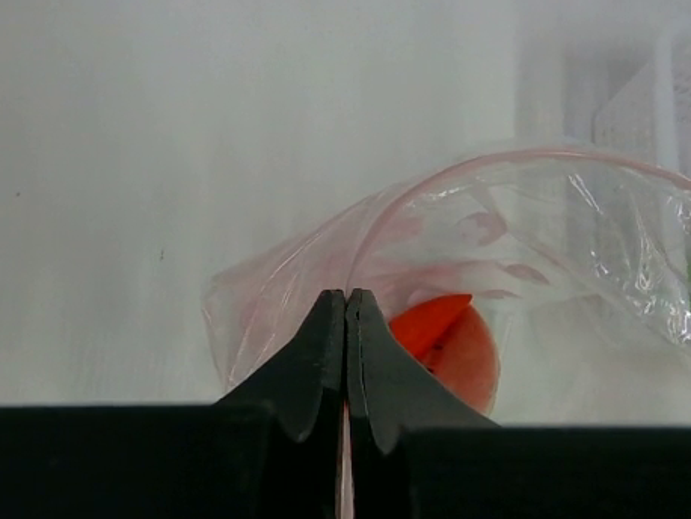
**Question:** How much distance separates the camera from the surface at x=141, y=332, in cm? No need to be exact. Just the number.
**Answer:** 34

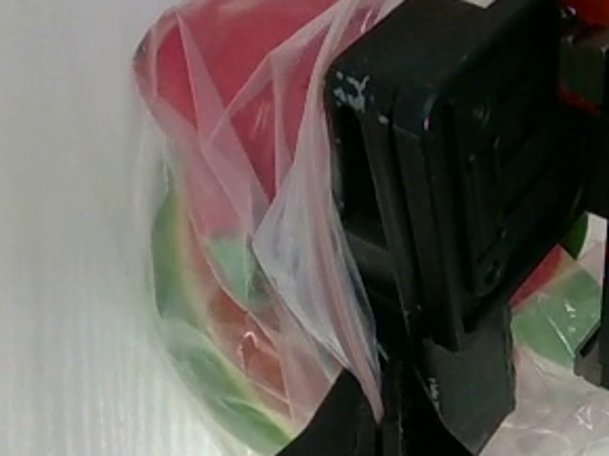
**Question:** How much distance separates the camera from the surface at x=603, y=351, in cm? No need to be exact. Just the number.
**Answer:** 16

